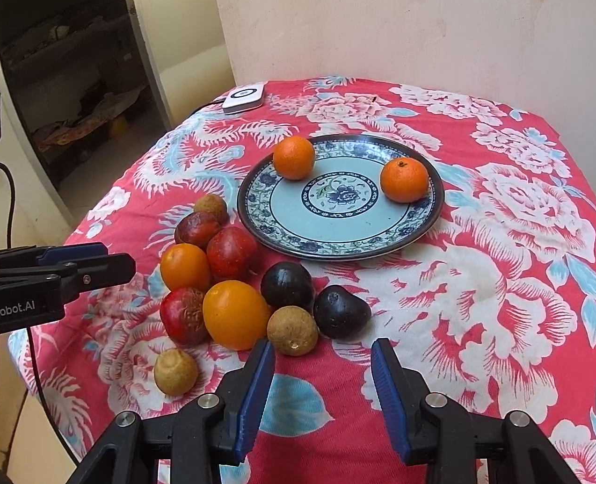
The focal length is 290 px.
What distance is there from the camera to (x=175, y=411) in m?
0.12

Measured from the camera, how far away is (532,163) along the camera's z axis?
0.22 m

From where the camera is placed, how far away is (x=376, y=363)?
10.3 cm

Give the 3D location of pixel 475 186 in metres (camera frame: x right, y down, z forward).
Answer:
(0.143, -0.049, 0.200)

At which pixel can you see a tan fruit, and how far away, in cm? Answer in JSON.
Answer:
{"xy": [175, 372], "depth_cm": 11.9}

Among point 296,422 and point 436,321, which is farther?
point 436,321

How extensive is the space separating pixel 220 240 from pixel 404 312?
109 millimetres

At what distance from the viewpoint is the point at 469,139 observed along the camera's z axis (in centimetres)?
26.2

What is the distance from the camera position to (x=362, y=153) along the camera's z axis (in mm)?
244

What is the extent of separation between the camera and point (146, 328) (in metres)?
0.16

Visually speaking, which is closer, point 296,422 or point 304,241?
point 296,422

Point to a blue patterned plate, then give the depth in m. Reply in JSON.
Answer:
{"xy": [340, 243], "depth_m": 0.177}

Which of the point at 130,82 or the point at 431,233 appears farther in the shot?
the point at 130,82

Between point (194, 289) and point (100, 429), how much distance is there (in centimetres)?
10.9

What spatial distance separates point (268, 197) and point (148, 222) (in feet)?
0.38

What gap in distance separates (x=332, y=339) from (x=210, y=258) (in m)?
0.08

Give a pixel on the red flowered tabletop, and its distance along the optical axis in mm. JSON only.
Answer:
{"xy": [488, 285], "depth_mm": 140}

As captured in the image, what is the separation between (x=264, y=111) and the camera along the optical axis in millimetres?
372

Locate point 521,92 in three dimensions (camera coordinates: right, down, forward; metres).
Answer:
(0.341, -0.253, 0.307)

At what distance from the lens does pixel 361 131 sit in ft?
0.96
